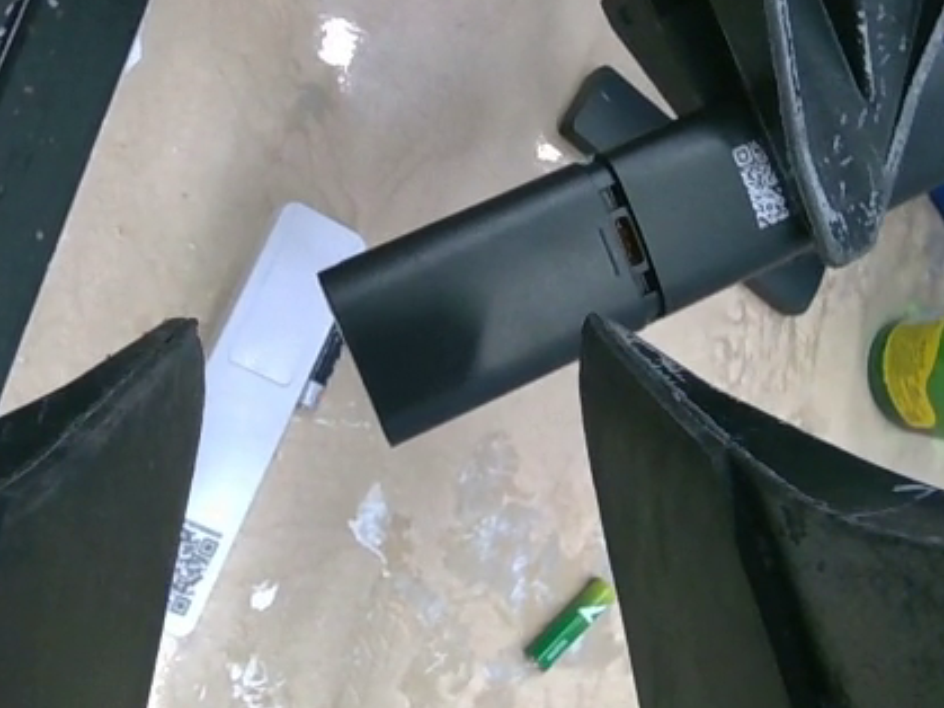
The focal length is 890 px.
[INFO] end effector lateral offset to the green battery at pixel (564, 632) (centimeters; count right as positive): +6.7
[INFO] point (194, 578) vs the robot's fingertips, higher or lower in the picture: lower
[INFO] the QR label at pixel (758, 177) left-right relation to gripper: right
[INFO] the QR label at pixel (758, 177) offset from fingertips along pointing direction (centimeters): 5.1
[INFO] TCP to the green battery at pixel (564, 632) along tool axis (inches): 0.7
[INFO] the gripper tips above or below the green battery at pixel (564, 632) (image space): above
